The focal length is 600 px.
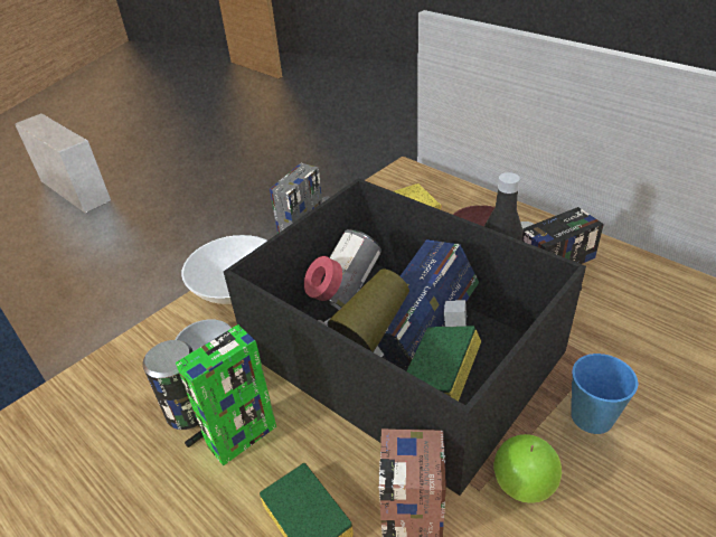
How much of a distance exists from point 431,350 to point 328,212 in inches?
12.05

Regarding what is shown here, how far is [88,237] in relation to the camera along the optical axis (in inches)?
100.98

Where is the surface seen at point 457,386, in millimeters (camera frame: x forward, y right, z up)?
(741, 122, -146)

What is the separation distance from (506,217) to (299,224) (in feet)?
1.032

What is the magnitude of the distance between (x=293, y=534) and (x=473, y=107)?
0.933 metres

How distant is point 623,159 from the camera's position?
110.6cm

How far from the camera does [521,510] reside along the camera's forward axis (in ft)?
2.392

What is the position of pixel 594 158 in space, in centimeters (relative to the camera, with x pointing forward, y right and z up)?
(114.5, 45.2, 21.1)

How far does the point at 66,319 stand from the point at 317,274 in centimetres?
163.1

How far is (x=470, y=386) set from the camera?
2.864ft

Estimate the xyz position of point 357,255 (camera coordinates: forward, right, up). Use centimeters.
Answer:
(91.5, -0.1, 2.0)

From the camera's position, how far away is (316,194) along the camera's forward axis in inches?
42.06

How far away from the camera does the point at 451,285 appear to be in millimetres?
863

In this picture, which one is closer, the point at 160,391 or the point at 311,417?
the point at 160,391

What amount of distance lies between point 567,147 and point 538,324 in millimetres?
570

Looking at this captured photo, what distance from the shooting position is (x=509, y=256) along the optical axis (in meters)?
0.879

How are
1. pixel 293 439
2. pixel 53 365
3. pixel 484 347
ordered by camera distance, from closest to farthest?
1. pixel 293 439
2. pixel 484 347
3. pixel 53 365

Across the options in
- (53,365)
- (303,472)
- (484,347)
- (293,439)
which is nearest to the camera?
(303,472)

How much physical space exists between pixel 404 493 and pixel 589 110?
79.9 centimetres

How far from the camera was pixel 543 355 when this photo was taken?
31.84 inches

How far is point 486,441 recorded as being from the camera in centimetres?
74.5

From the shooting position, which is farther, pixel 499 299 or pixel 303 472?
pixel 499 299
